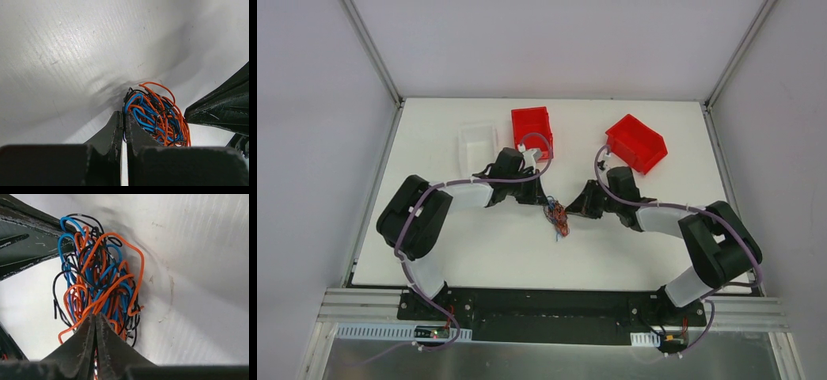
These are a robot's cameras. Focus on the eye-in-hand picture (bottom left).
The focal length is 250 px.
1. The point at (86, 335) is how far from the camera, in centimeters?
~10.2 centimeters
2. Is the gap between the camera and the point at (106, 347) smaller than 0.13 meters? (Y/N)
Y
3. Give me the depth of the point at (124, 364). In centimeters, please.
~7.5 centimeters
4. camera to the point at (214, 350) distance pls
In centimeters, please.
~15.1 centimeters
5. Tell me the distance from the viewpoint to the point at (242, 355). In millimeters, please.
~139 millimeters
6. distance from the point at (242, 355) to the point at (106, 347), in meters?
~0.087 meters
